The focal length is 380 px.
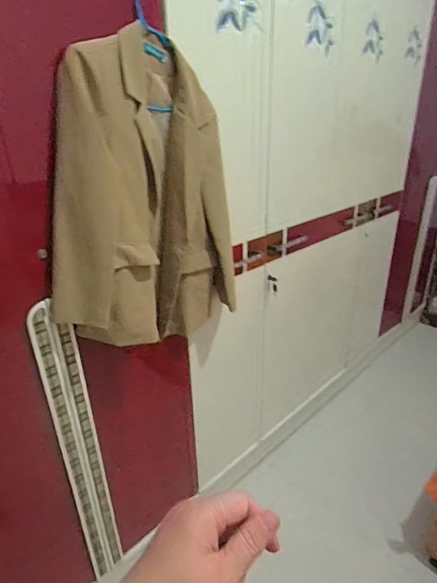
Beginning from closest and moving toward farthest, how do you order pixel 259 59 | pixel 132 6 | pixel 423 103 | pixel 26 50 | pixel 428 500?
1. pixel 26 50
2. pixel 132 6
3. pixel 259 59
4. pixel 428 500
5. pixel 423 103

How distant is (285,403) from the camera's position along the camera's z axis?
7.682ft

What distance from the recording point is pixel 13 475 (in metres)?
1.144

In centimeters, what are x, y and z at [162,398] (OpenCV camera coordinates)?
(-19.6, 37.5, 134.3)

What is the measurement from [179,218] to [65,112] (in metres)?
0.351

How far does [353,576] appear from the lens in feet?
4.879

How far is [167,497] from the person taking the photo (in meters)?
1.381

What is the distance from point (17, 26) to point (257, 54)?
0.650 metres

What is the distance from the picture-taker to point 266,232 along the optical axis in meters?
1.375

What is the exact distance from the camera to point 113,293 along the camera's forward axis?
34.90 inches

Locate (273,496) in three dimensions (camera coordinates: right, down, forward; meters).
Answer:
(0.244, 0.918, 1.707)

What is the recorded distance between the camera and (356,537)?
1.522 metres

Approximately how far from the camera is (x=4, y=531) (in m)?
1.127

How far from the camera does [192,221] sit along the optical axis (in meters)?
1.002

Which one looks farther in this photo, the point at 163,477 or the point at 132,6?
the point at 163,477

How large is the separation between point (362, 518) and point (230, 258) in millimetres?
1221

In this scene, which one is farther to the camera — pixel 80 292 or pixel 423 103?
pixel 423 103

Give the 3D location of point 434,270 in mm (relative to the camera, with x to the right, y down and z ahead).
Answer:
(1455, -145, 2568)

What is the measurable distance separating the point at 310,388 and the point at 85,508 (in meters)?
1.556

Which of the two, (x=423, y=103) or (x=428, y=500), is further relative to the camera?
(x=423, y=103)

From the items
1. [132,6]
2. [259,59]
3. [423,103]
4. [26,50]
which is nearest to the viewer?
[26,50]

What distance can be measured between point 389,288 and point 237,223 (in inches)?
48.57

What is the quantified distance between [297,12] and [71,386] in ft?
4.234
